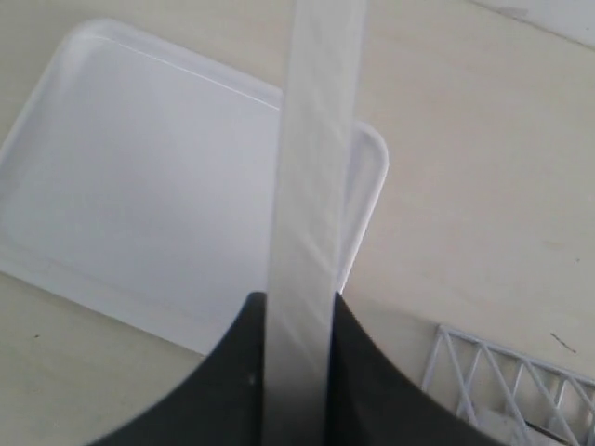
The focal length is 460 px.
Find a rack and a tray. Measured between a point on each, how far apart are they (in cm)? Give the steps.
Rack: pixel (502, 380), depth: about 32.3 cm
Tray: pixel (139, 187), depth: about 33.3 cm
Offset across the image: about 29.0 cm
Depth offset = 33.3 - 32.3 = 1.0 cm
Total distance = sqrt(offset across the image^2 + depth offset^2) = sqrt(29.0^2 + 1.0^2) = 29.0 cm
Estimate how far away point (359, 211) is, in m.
0.34
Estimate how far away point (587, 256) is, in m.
0.35
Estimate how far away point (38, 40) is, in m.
0.35
